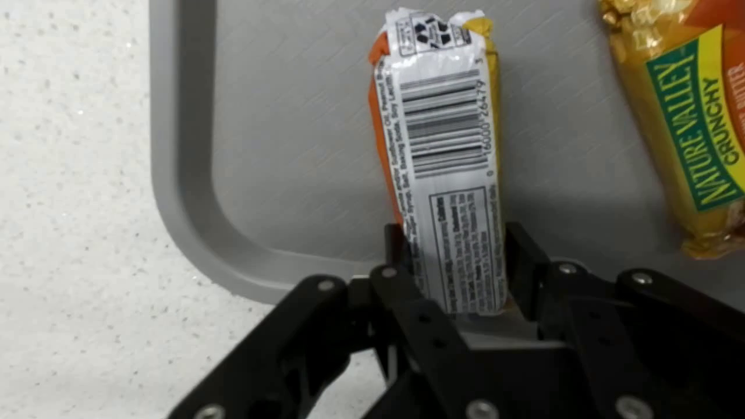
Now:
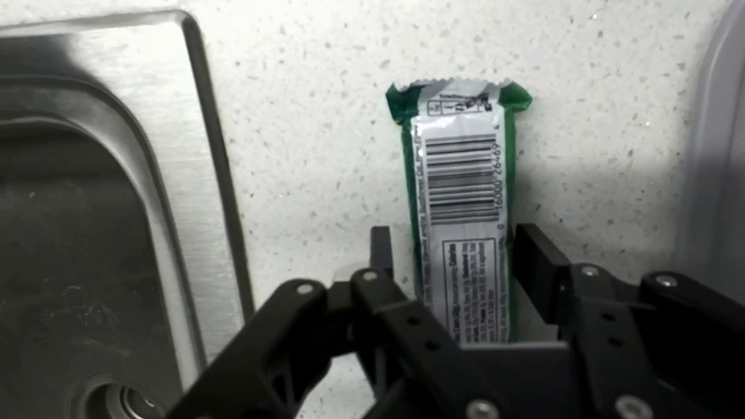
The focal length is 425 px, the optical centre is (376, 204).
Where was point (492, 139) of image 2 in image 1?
moved
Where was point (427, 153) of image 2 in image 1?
moved
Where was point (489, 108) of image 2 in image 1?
moved
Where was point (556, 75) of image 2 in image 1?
out of view
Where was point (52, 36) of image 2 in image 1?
out of view
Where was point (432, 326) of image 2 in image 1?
on the gripper
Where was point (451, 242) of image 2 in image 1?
moved
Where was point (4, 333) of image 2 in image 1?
out of view
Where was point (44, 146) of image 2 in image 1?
out of view
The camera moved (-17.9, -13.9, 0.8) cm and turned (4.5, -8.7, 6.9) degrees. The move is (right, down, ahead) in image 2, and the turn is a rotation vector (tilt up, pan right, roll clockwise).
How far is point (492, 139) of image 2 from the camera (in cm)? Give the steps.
Same point in image 1: it moved, so can't triangulate
Estimated depth ≈ 14.9 cm
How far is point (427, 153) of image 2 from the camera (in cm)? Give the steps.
Same point in image 1: it moved, so can't triangulate
Estimated depth ≈ 15.3 cm
